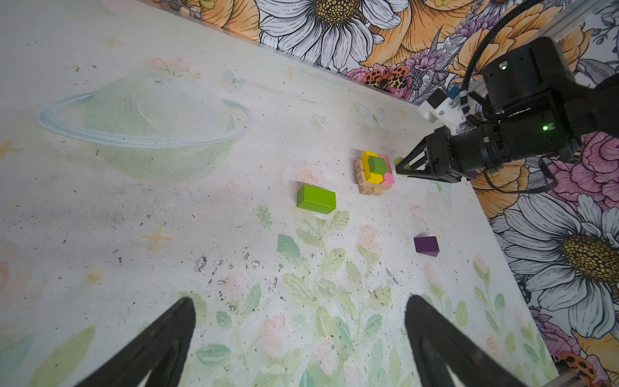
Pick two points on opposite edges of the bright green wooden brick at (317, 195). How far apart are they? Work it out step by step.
Physical size: about 3.7 cm
Edges: (314, 210), (319, 187)
Size in pixels = sqrt((319 - 314)^2 + (210 - 187)^2) = 24 px
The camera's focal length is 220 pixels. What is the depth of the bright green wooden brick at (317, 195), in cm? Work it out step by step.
Depth = focal length * physical size / size in pixels = 220 * 3.7 / 24 = 33.9 cm
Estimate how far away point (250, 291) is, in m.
0.29
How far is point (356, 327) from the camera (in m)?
0.33
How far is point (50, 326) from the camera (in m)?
0.20
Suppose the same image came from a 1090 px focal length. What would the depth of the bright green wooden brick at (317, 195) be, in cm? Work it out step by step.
Depth = focal length * physical size / size in pixels = 1090 * 3.7 / 24 = 168.0 cm
